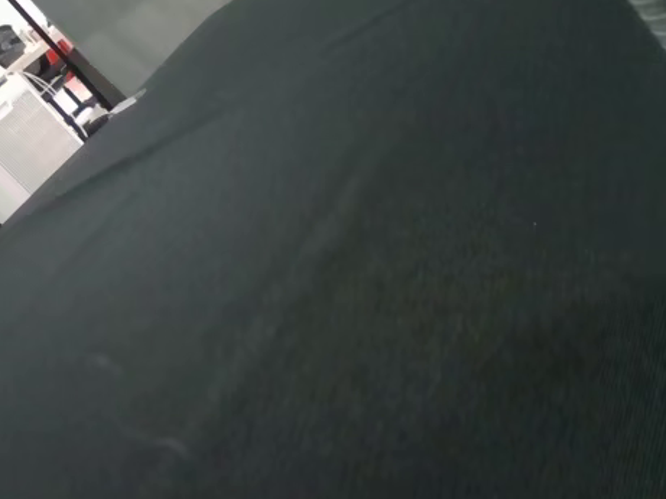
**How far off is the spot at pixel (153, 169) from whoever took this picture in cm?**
50.2 cm

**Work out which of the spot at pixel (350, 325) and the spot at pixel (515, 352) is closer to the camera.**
the spot at pixel (515, 352)

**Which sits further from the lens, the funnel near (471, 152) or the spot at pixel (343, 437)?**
This photo doesn't show any funnel.

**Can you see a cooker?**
nope

